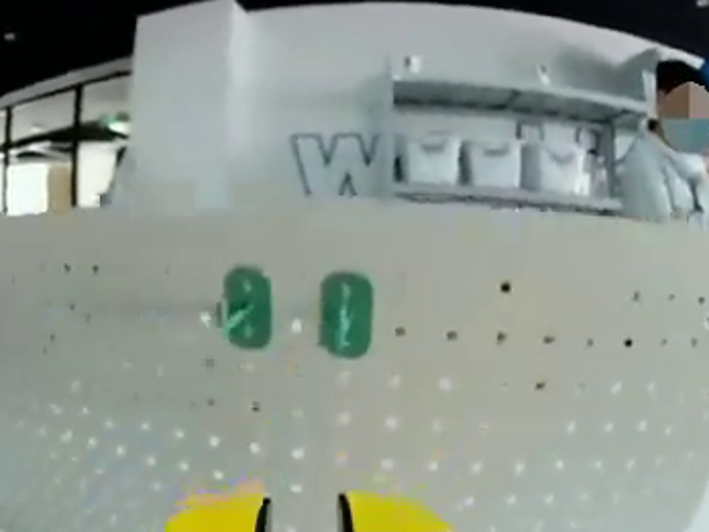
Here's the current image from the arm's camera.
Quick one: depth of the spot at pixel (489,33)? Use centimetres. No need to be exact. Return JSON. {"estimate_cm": 245}
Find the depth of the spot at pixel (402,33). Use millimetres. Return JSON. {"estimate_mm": 2519}
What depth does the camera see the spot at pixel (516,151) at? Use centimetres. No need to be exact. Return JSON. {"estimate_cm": 200}
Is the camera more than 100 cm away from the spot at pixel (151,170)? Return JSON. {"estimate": true}
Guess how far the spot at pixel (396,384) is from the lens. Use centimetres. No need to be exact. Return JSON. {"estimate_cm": 22}
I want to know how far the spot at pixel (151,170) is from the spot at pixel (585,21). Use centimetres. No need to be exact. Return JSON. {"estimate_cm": 312}
